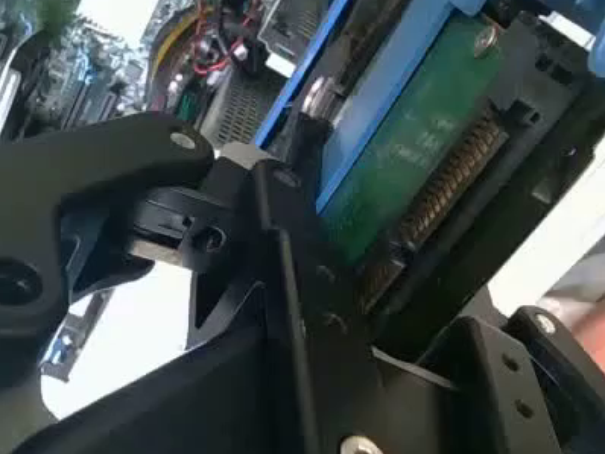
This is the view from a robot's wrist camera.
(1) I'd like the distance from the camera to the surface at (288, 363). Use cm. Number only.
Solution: 7.5
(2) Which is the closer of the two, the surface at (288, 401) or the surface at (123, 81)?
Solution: surface at (288, 401)
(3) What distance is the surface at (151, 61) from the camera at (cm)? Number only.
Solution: 37.3
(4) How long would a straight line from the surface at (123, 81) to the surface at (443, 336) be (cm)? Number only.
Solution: 39.0
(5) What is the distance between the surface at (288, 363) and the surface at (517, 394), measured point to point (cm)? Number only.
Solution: 3.9
